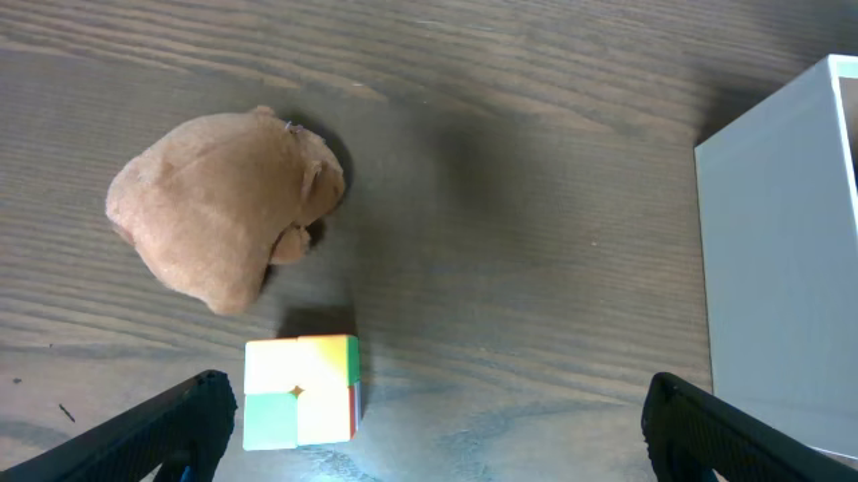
Question: Say whether the colour cube located at (302, 388) is less than 200 mm from the pincer tips. Answer yes or no.
Answer: Yes

